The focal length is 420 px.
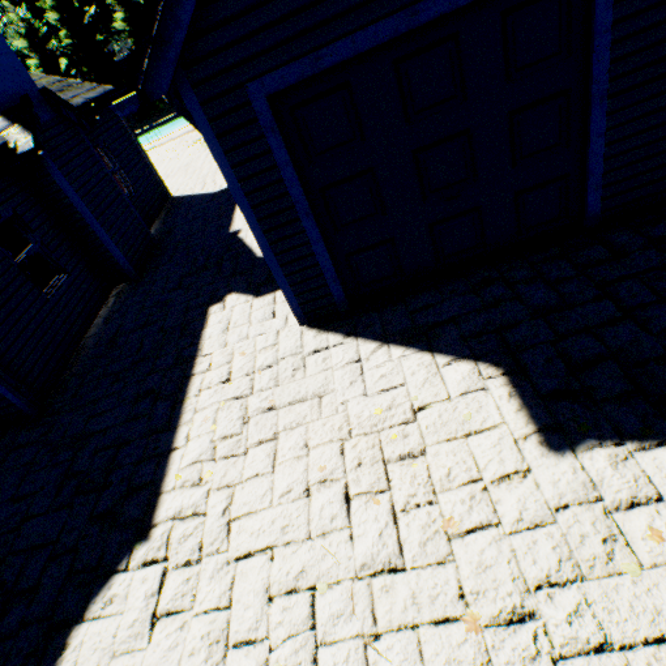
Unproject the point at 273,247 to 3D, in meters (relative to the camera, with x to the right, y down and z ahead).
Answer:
(-0.77, -1.08, 5.32)

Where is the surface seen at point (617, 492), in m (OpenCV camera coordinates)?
(2.09, 1.18, 3.15)

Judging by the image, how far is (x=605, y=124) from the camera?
188 inches

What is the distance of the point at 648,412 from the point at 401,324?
263 cm

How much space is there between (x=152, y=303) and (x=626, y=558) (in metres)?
8.34

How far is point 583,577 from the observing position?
2831 millimetres

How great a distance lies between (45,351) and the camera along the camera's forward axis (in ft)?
24.2

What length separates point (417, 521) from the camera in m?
3.45

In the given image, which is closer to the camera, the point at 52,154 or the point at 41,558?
the point at 41,558

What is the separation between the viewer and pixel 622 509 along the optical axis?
10.0ft

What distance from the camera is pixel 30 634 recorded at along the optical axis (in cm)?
381

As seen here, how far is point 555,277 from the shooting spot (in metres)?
5.09

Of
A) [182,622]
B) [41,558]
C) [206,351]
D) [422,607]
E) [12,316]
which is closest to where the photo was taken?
[422,607]

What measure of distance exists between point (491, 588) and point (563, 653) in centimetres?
50

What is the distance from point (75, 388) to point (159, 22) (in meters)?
5.87

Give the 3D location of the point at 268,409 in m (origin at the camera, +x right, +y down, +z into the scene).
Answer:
(-0.80, 0.94, 5.04)

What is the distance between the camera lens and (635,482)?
3.17m

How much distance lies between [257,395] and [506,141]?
13.6ft

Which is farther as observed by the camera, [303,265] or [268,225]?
[303,265]

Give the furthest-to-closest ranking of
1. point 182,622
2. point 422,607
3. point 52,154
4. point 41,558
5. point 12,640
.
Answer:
point 52,154 > point 41,558 > point 12,640 > point 182,622 > point 422,607

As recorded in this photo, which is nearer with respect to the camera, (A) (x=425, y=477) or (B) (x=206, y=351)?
(A) (x=425, y=477)

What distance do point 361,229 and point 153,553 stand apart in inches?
170

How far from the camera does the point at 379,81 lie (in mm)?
4370
